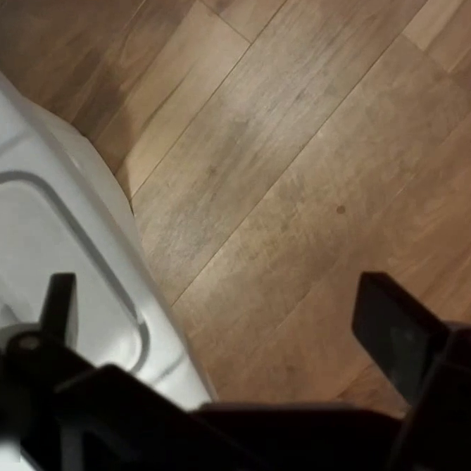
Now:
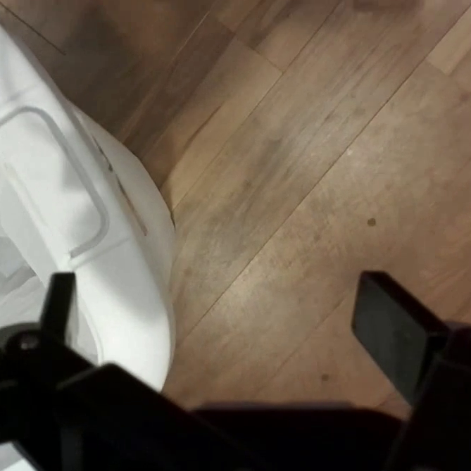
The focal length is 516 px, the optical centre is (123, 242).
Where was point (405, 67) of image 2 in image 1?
[381, 42]
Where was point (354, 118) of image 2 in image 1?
[326, 97]
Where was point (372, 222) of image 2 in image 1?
[341, 209]
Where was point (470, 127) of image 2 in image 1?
[442, 108]
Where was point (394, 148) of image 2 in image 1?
[366, 131]
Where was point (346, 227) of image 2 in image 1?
[314, 216]
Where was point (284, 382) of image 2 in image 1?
[249, 377]
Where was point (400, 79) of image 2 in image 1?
[374, 55]
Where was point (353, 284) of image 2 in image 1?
[321, 274]
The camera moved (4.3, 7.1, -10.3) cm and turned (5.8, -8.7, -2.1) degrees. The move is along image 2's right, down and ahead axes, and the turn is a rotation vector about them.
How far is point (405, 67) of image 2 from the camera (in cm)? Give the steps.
In image 1: (381, 42)
Lens distortion: small
Without the rotation = (381, 42) rotated by (-5.8, 8.7, 2.1) degrees = (483, 96)
Disparity in x = 483 − 405 = 78 px
Pixels from centre = 483 − 123 = 360 px
Depth = (focal length × move right − pixels from centre × move ahead) / disparity = (516 × 4.3 − 360 × (-10.3)) / 78 = (2218.8 − (-3708)) / 78 = 5926.8 / 78 = 76.0 cm
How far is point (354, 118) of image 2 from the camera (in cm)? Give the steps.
In image 1: (326, 97)
Lens distortion: small
Without the rotation = (326, 97) rotated by (-5.8, 8.7, 2.1) degrees = (422, 153)
Disparity in x = 422 − 354 = 68 px
Pixels from centre = 422 − 123 = 299 px
Depth = (focal length × move right − pixels from centre × move ahead) / disparity = (516 × 4.3 − 299 × (-10.3)) / 68 = (2218.8 − (-3079.7)) / 68 = 5298.5 / 68 = 77.9 cm
